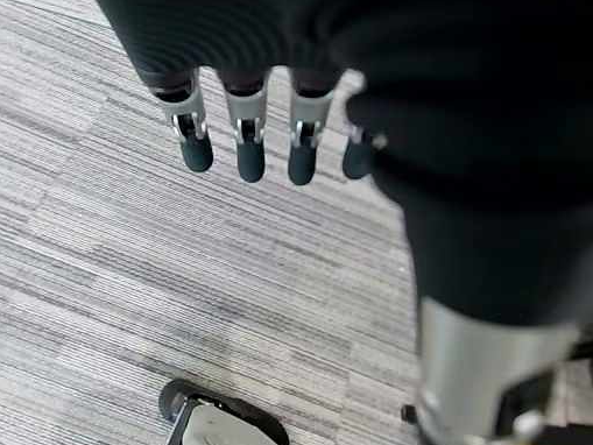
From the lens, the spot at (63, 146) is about 53.1 centimeters away.
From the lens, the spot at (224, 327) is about 50.4 centimeters away.
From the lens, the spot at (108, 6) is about 7.7 centimeters away.
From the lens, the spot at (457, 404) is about 9.0 centimeters away.
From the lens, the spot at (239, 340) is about 50.2 centimeters away.
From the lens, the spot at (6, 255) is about 48.1 centimeters away.
